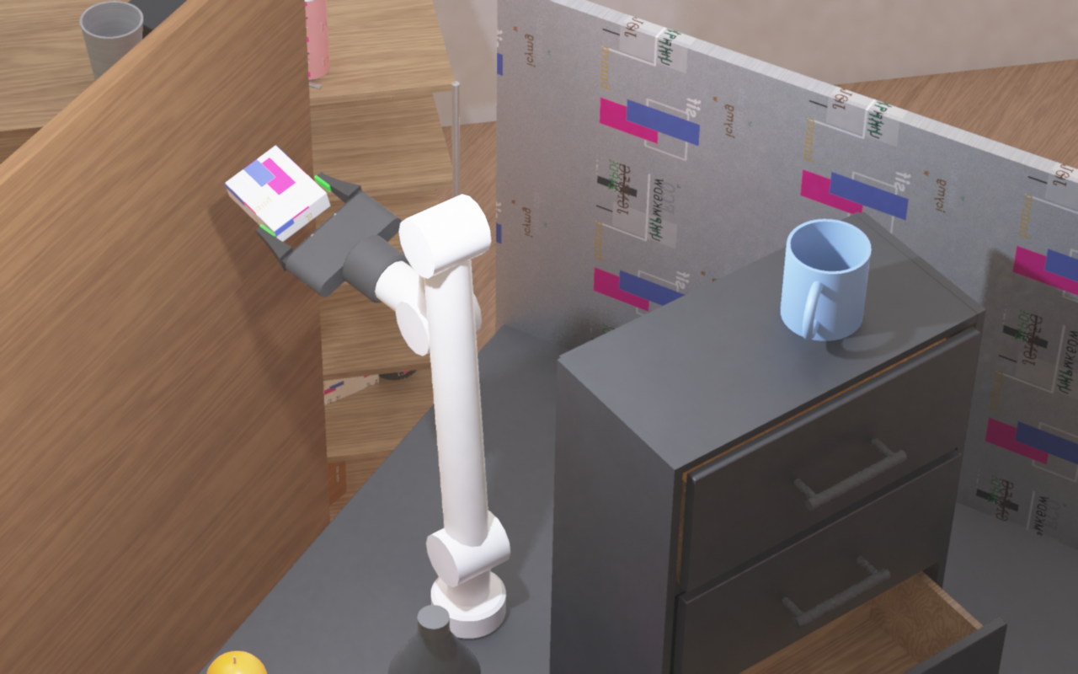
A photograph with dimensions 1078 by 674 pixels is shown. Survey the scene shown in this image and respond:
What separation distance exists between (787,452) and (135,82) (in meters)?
0.855

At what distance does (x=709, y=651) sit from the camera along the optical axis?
9.132 feet

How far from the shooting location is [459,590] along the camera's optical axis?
10.080 ft

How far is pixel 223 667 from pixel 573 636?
0.368 m

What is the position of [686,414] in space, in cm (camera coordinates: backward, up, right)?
(-264.7, -7.0, 13.4)

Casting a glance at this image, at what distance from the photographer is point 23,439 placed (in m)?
3.127

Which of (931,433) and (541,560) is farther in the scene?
(541,560)

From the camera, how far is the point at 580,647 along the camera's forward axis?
290.4cm

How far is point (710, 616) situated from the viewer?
2748mm

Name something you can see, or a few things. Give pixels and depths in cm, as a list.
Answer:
- mug (825, 280): 267.3 cm

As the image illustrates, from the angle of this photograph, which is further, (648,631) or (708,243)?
(708,243)

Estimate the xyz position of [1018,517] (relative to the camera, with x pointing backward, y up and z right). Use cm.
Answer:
(-322.6, -20.0, 53.0)

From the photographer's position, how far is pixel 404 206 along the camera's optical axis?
4156 mm

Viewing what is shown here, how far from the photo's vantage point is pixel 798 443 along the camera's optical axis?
2.670 metres

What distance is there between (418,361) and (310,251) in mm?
1121

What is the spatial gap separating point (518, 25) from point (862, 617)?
73.8 cm

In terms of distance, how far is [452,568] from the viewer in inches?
119.30
